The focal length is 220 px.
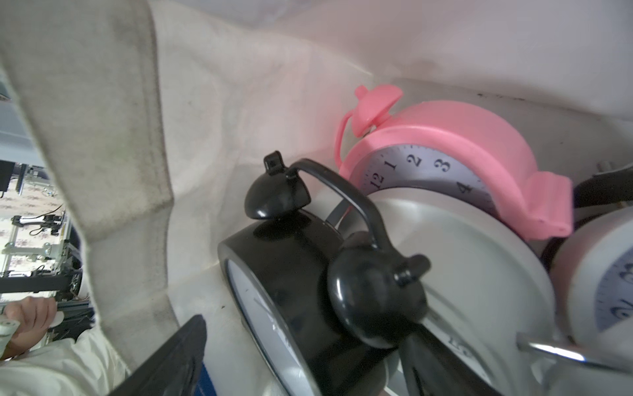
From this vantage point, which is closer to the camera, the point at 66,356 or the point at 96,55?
the point at 96,55

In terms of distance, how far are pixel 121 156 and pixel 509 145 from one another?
160mm

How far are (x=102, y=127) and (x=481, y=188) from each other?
0.150 meters

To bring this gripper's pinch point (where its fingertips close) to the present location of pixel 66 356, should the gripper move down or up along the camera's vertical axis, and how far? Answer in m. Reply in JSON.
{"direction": "down", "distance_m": 0.413}

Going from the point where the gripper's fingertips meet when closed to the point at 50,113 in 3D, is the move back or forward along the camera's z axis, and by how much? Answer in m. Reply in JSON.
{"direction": "back", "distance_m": 0.034}

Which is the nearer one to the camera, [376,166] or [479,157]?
[479,157]

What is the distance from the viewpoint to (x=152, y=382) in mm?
63

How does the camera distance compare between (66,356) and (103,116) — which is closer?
(103,116)

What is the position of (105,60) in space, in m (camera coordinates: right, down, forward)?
(-0.059, -0.038, 0.065)

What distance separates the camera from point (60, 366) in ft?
2.201

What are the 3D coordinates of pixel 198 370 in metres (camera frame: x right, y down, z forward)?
(-0.044, 0.065, 0.089)

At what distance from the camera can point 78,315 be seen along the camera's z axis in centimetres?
75.3

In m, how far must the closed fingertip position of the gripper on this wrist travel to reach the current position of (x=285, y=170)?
0.067

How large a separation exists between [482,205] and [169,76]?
0.460 feet

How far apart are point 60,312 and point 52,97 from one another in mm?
1006

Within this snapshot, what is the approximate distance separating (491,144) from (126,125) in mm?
144

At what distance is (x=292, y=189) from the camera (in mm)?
108

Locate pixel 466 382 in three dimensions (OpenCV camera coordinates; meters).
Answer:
(0.042, 0.046, 0.059)

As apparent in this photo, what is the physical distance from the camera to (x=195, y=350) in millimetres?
86

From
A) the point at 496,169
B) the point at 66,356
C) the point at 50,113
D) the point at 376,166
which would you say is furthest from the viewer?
the point at 66,356

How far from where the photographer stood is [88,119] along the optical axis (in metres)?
0.068

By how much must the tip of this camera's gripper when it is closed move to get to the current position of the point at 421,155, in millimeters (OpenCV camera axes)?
(57, -71, 17)

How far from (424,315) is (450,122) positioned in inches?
3.11

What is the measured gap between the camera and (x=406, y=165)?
0.120 metres

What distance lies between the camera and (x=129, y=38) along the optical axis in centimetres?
6.6

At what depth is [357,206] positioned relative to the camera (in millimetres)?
83

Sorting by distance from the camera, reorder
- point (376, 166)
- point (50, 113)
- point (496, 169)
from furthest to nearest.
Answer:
point (376, 166)
point (496, 169)
point (50, 113)
